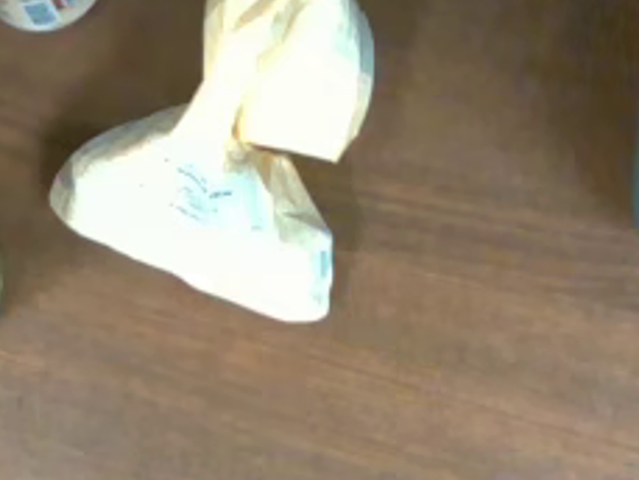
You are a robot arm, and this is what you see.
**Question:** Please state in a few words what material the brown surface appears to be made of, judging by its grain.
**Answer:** Wood or wood-effect material

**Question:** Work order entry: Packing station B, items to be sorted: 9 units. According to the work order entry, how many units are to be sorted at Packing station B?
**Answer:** The work order entry specifies 9 units to be sorted.

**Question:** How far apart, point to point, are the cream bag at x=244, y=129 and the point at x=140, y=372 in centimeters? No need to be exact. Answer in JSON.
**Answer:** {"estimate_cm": 13}

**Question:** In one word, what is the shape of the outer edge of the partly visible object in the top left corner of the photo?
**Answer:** Curved

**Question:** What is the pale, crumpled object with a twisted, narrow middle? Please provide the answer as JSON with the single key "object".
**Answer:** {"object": "bag"}

